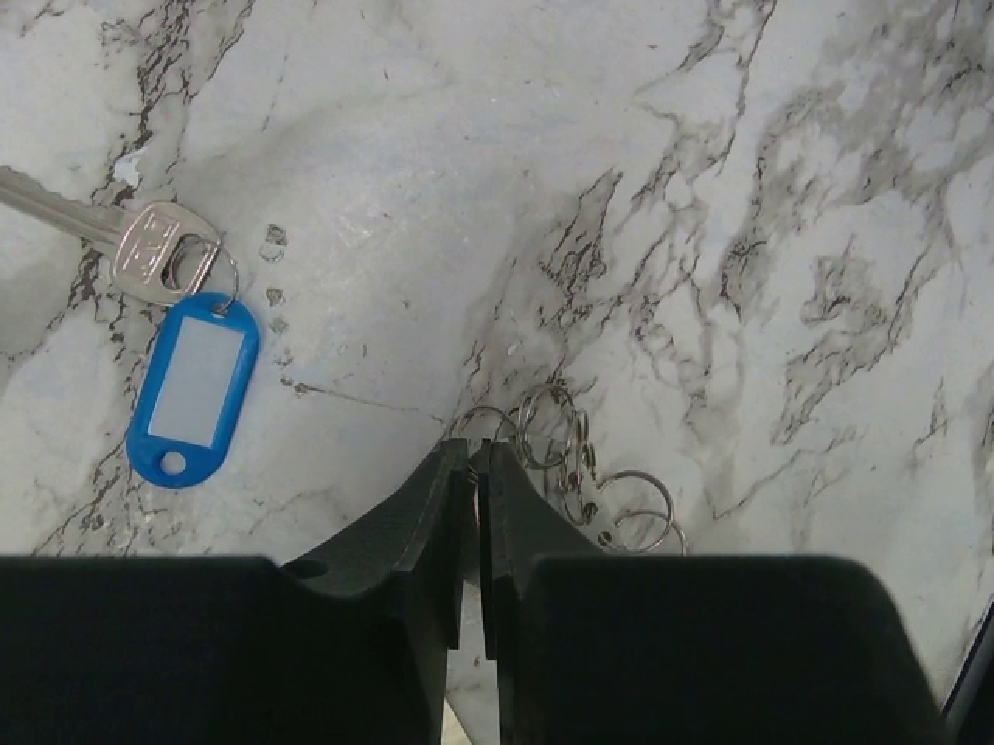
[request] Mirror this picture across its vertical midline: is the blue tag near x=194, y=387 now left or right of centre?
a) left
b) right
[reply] b
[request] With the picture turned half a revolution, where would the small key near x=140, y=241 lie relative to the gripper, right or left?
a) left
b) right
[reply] b
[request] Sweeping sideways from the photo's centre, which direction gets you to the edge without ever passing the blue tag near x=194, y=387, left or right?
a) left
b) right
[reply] b
